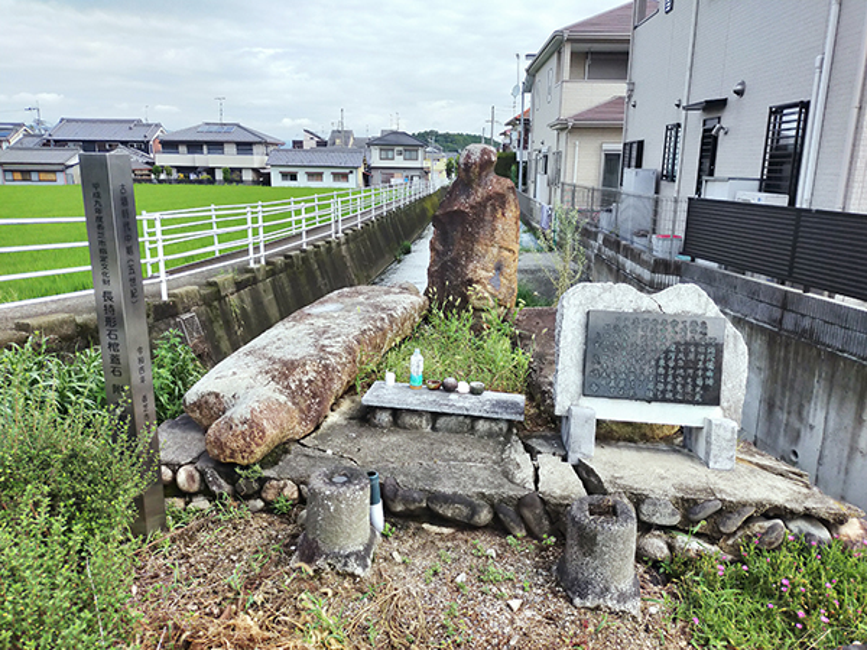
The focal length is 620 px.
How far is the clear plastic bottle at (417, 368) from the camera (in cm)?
540.6
